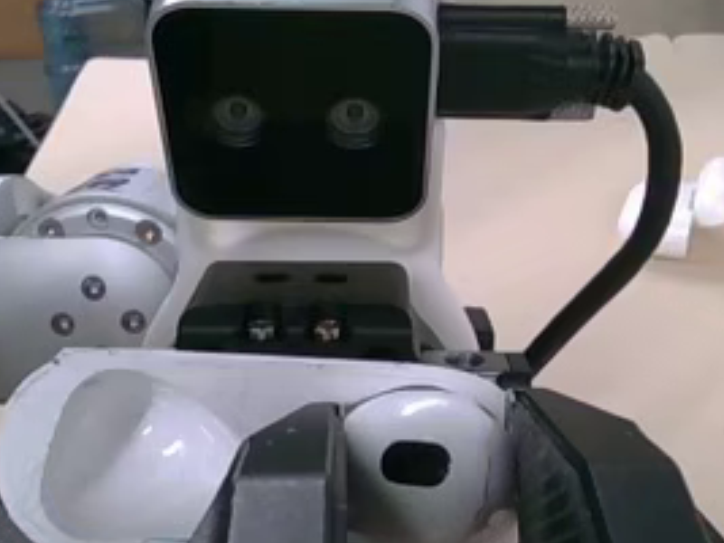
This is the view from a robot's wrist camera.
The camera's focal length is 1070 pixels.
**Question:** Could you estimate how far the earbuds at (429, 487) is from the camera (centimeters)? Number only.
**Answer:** 9.7

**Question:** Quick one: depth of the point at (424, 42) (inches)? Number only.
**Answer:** 5.9

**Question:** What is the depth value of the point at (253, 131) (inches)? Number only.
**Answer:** 6.3

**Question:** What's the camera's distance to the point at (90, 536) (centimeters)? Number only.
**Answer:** 10.3

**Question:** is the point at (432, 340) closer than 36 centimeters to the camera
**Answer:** Yes

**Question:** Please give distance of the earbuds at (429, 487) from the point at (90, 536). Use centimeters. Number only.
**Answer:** 3.4

